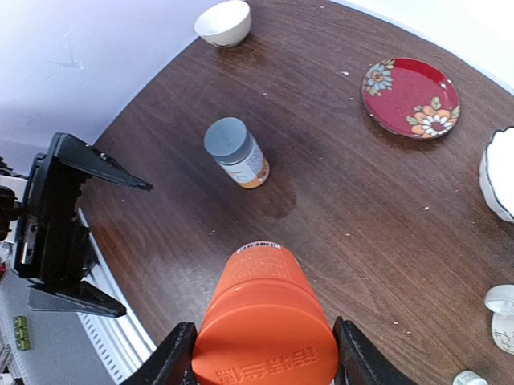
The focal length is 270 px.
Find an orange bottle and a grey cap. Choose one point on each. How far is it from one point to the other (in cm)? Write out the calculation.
Orange bottle: pixel (267, 334), depth ~ 7.9 cm
Grey cap: pixel (227, 140), depth ~ 29.8 cm
Difference in the image plane ~ 10.8 cm
Depth difference = 29.8 - 7.9 = 21.9 cm
Total distance = sqrt(difference in the image plane**2 + depth difference**2) = sqrt(10.8**2 + 21.9**2) = 24.4 cm
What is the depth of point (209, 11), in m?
0.485
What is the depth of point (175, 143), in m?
0.463
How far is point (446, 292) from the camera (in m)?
0.269
